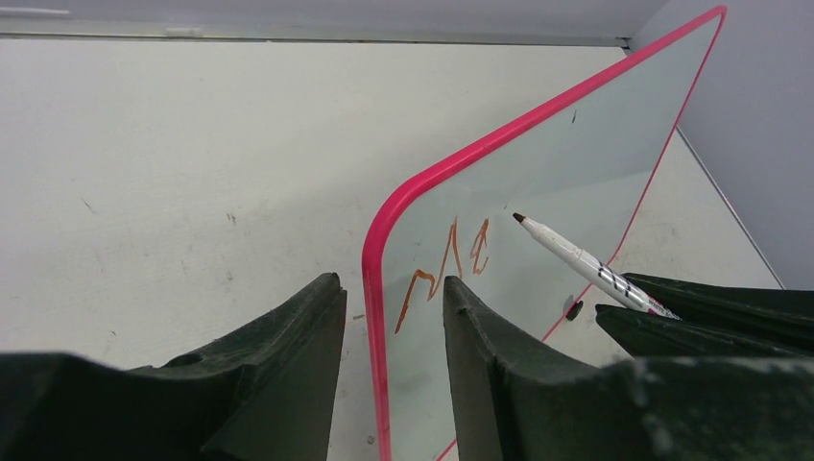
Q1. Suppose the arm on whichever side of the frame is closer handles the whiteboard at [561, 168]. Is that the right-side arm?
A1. yes

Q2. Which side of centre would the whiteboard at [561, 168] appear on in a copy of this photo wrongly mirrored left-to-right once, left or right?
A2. left

